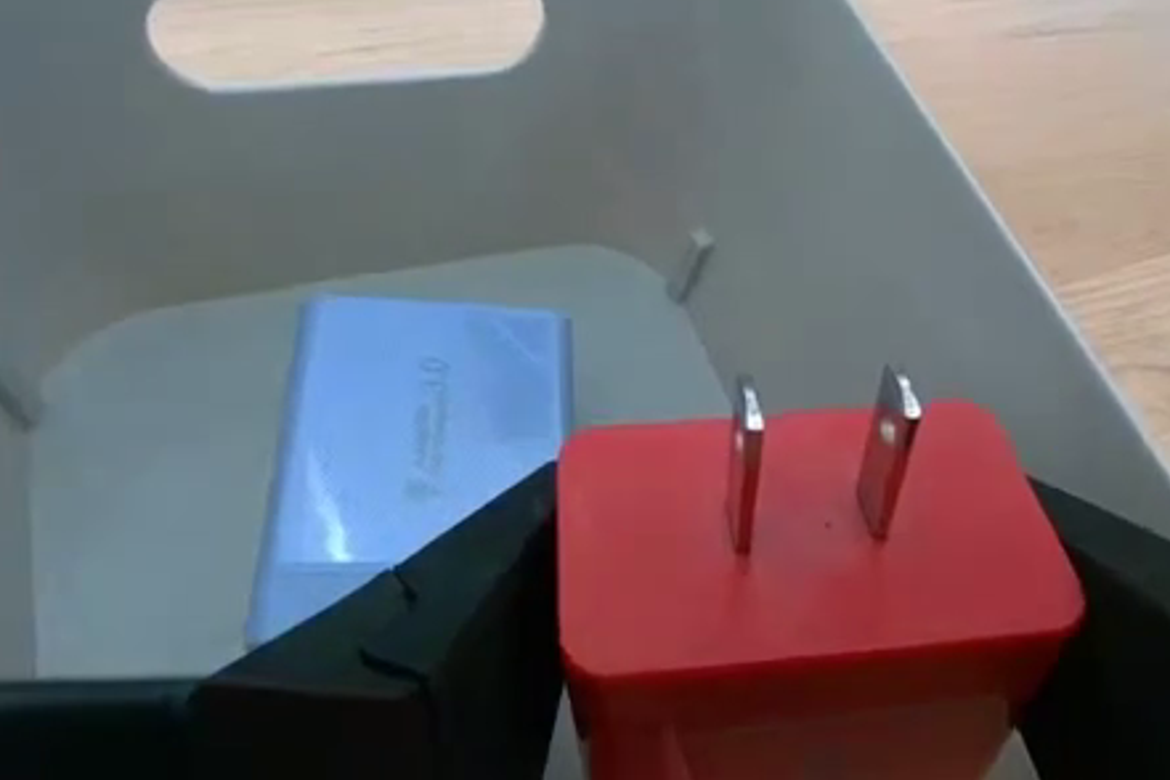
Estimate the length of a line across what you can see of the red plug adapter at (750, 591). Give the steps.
True span ≈ 4.6 cm
Edges: (559, 597), (1077, 583)
Span in pixels = sqrt((1077 - 559)^2 + (597 - 583)^2) = 518 px
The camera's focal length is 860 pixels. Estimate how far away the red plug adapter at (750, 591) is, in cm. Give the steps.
Distance from the camera = focal length * true span / span in pixels = 860 * 4.6 / 518 = 7.6 cm
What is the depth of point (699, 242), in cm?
18.3
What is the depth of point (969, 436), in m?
0.088
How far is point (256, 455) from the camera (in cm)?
15.3
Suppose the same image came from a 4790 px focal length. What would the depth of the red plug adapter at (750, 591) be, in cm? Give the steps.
Distance from the camera = focal length * true span / span in pixels = 4790 * 4.6 / 518 = 42.5 cm
